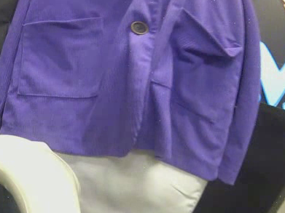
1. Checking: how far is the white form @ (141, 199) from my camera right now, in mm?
296
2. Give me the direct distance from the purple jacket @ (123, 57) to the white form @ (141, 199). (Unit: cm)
20.9
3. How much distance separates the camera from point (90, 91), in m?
0.312
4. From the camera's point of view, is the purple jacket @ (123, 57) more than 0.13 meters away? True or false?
True.
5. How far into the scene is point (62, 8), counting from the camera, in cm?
32.7
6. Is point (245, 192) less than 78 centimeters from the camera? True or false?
True.
